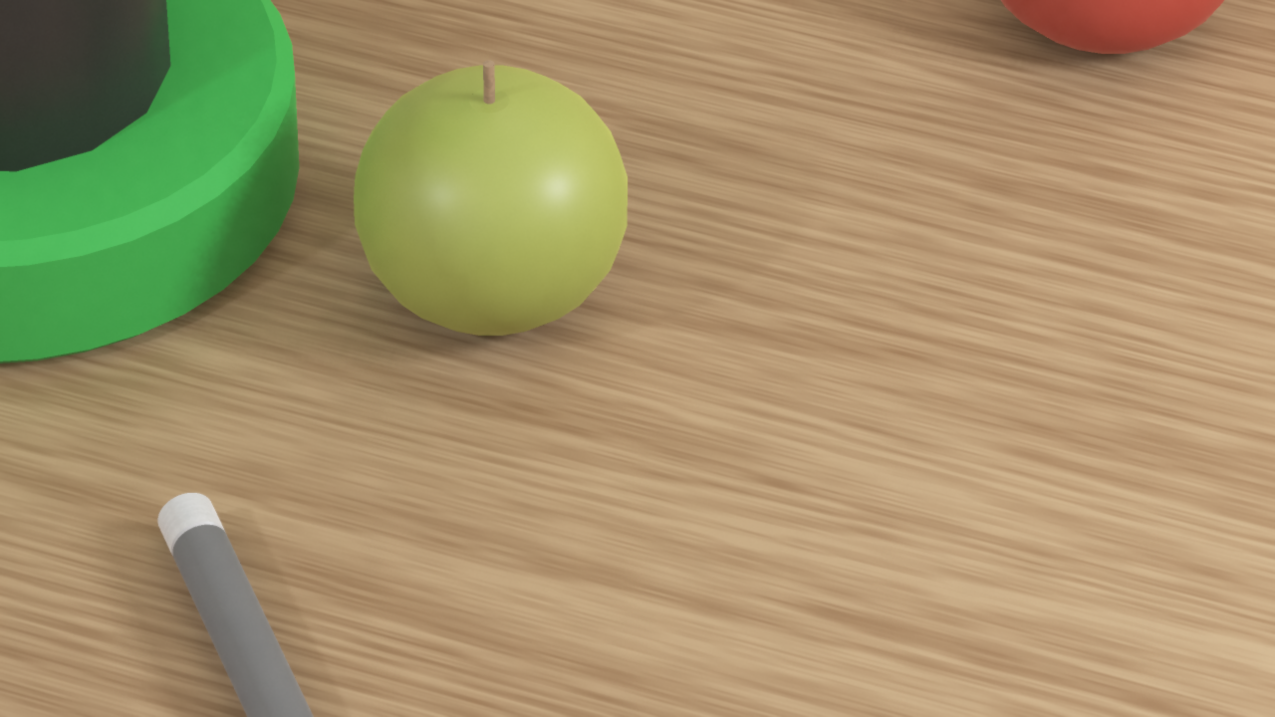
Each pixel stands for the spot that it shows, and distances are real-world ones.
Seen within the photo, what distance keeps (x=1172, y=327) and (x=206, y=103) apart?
223 mm

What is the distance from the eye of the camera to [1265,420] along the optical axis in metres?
1.156

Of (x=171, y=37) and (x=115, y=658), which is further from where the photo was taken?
(x=171, y=37)

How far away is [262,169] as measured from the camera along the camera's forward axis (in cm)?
117.9

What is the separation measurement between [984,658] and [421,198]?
0.160 m

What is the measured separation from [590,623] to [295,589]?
0.063 meters

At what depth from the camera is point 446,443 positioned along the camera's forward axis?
1.149 meters

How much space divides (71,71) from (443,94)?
0.268 ft

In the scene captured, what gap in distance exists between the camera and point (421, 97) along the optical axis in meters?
1.156

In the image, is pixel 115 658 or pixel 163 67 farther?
pixel 163 67

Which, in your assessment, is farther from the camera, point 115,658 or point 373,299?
point 373,299

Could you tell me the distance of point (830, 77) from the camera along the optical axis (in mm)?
1249

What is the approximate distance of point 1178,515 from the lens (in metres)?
1.133

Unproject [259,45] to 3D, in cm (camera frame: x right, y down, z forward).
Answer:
(-8.6, -7.1, 120.0)

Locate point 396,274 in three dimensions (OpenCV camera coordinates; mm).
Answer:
(-53, -18, 1153)

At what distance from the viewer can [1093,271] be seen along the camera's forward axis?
1195 mm

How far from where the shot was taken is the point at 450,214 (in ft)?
3.738

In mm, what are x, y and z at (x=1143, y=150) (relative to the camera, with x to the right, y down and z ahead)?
(118, -48, 1228)

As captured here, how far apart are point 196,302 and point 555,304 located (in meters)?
0.083

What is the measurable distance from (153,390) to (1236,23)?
0.285 metres

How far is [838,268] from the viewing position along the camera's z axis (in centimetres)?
119.5
